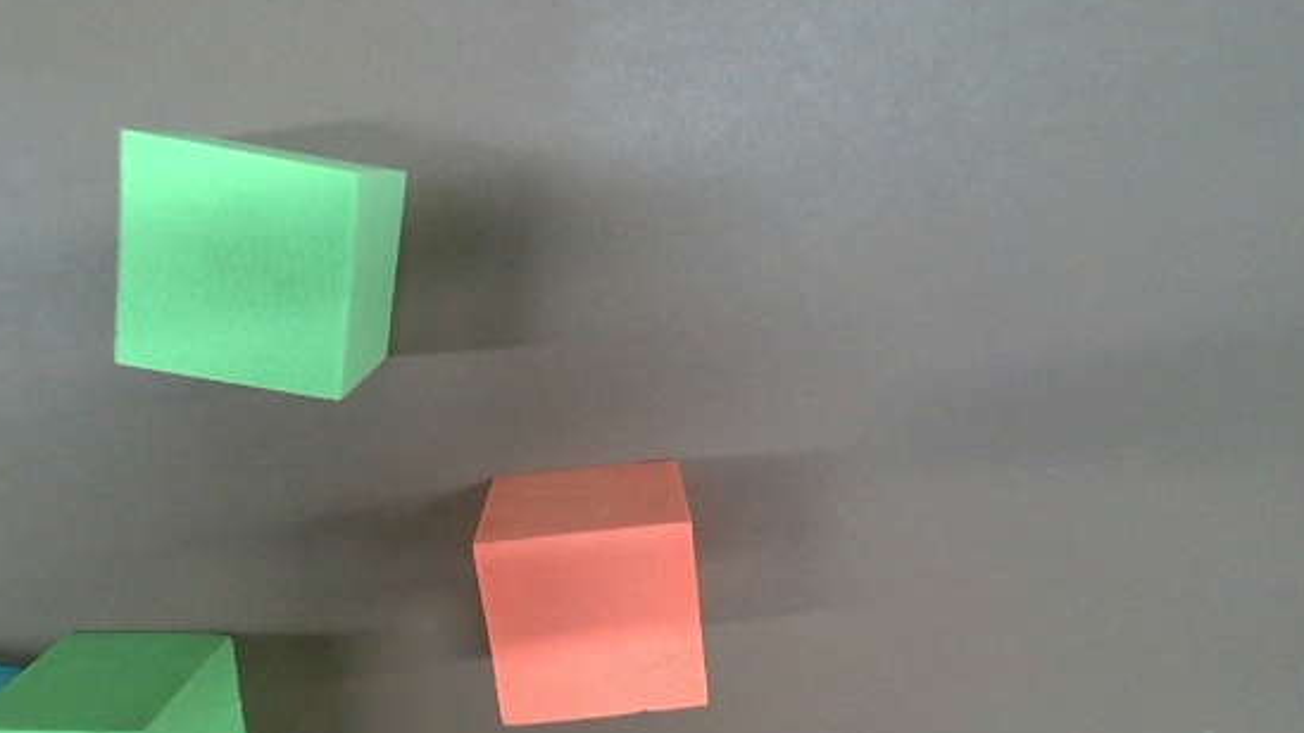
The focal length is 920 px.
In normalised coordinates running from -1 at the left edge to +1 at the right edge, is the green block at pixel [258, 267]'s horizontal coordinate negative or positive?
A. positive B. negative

B

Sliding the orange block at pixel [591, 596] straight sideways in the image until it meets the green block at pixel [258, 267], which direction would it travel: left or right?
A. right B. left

B

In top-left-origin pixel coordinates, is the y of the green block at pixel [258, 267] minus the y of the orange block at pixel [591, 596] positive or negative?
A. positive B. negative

B

